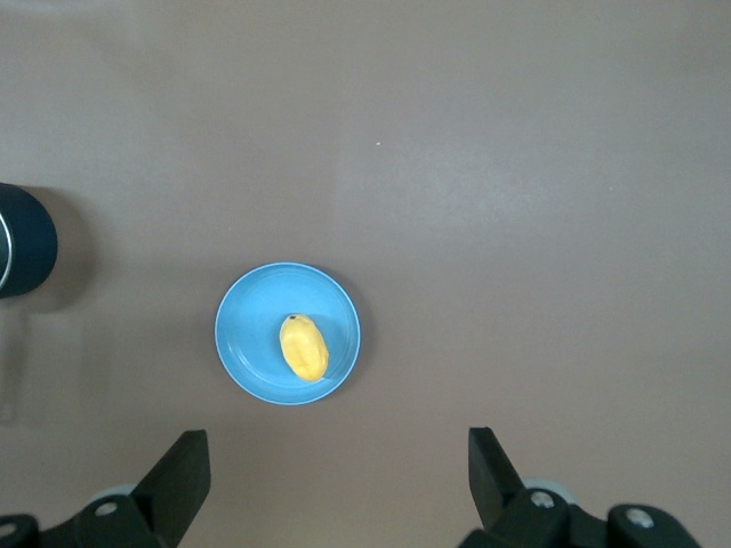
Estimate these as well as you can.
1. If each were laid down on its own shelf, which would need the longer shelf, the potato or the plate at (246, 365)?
The plate
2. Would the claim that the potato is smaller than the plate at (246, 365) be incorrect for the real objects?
No
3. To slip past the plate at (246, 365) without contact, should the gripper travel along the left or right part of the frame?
Right
